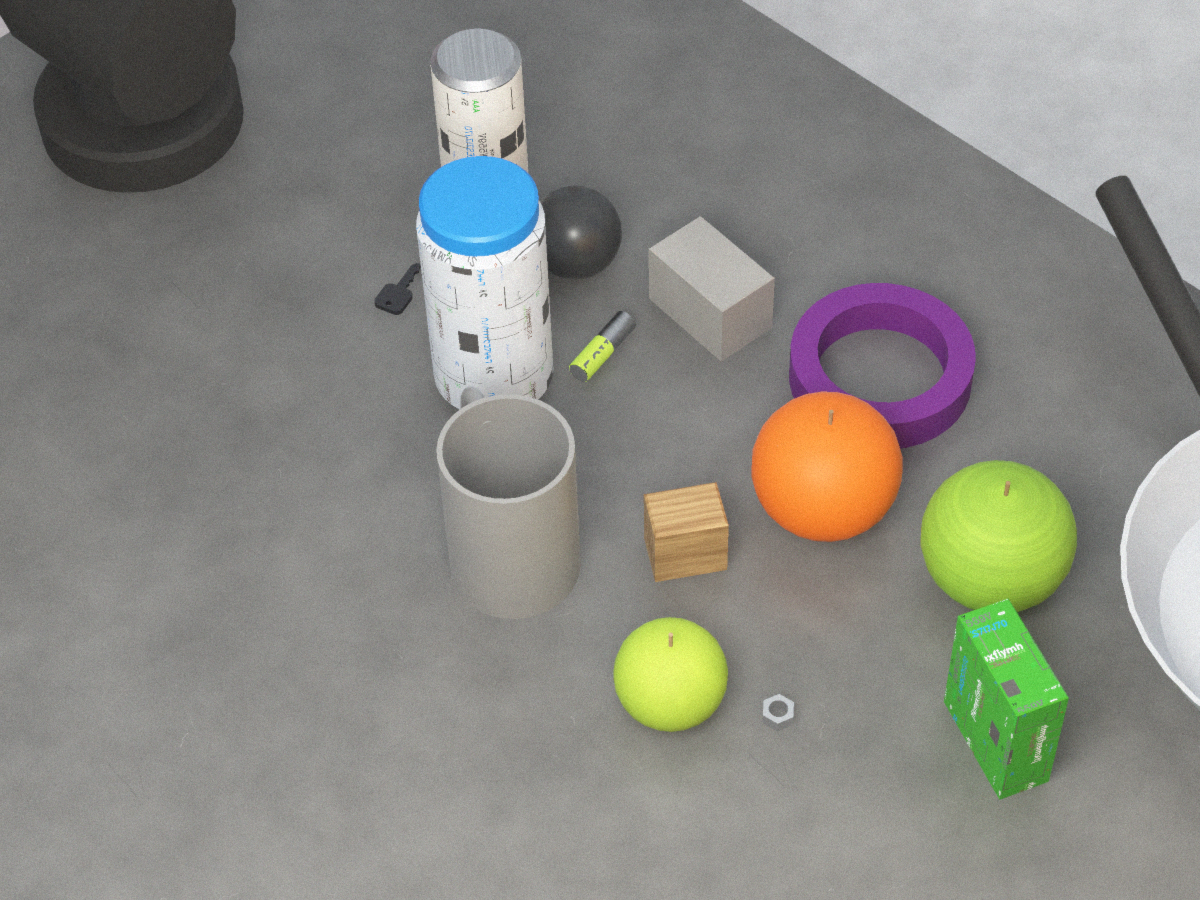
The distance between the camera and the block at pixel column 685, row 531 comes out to 133cm.
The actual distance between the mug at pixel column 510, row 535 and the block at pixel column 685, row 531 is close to 10cm.
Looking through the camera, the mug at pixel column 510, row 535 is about 129cm away.
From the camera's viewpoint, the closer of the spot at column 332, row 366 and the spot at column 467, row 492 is the spot at column 467, row 492.
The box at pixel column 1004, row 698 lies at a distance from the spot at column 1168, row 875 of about 13cm.
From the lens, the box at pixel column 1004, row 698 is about 122cm away.
